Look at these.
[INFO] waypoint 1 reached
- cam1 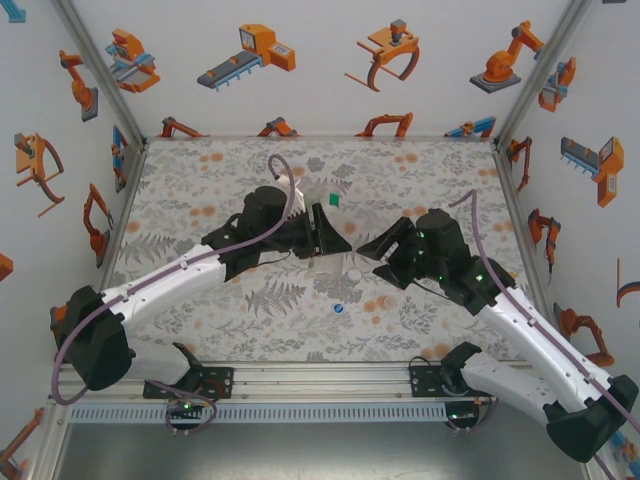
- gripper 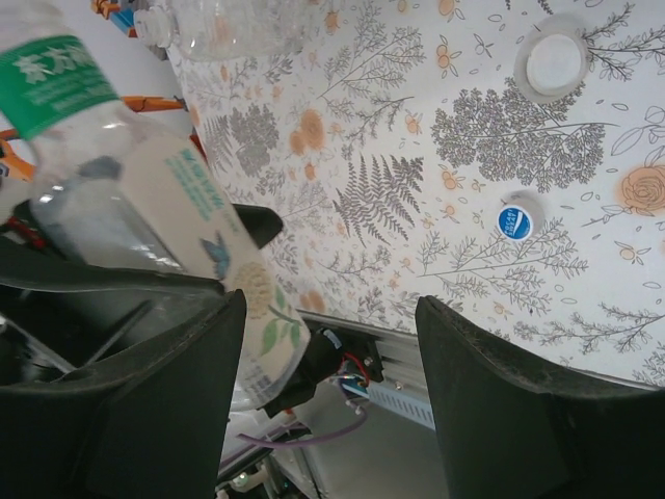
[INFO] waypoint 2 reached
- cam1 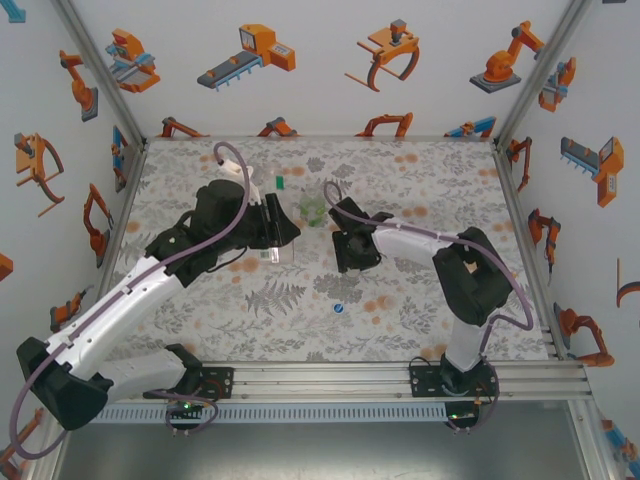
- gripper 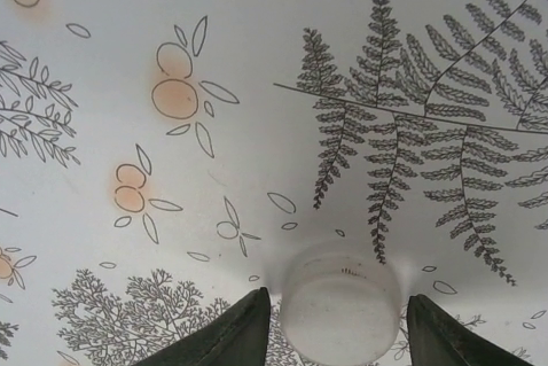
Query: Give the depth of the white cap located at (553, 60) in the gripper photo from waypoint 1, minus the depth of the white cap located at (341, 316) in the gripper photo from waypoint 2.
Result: 113mm
